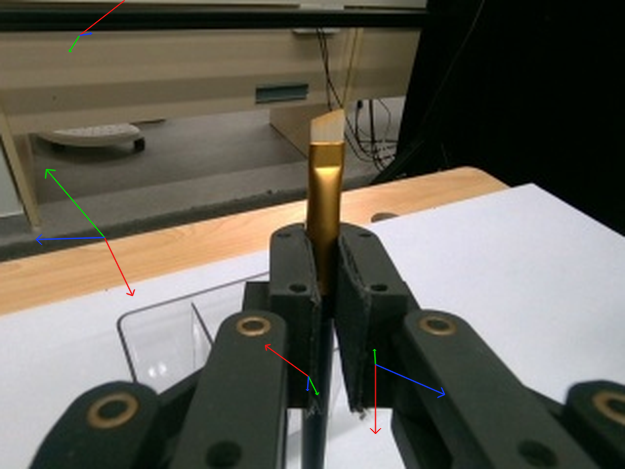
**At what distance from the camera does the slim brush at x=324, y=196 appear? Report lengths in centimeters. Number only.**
10.0

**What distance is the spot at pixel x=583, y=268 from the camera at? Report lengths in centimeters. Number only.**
49.8

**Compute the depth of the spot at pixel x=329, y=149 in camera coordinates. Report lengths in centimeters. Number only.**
9.7

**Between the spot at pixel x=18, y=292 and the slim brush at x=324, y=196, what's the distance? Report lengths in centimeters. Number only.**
39.5

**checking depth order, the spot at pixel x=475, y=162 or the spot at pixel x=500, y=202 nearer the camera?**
spot at pixel x=500, y=202

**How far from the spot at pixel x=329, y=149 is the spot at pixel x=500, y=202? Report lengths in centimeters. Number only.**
56.0

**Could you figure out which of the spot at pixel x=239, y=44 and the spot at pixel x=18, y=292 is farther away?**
spot at pixel x=239, y=44

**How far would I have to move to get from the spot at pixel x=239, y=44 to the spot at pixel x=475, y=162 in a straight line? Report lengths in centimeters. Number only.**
95.3

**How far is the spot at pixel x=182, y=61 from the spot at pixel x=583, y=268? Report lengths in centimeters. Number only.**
118.1

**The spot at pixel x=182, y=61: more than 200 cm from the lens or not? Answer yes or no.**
no

